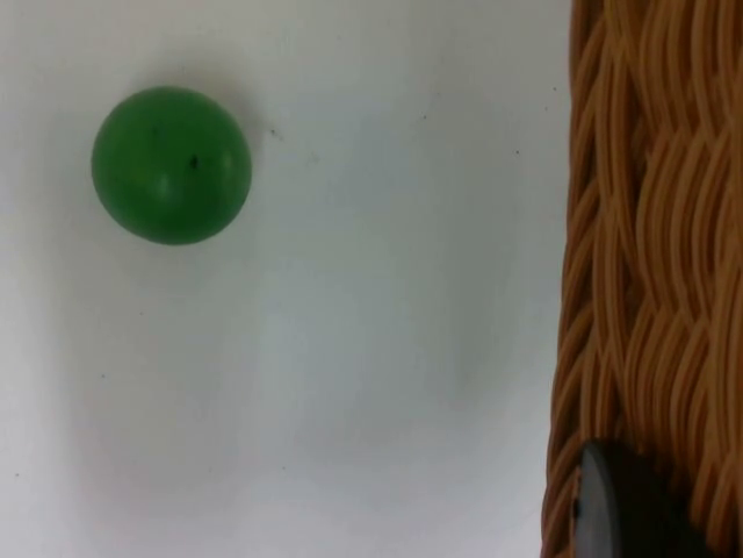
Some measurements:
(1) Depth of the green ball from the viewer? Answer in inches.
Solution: 7.5 inches
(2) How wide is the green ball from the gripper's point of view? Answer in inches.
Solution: 1.7 inches
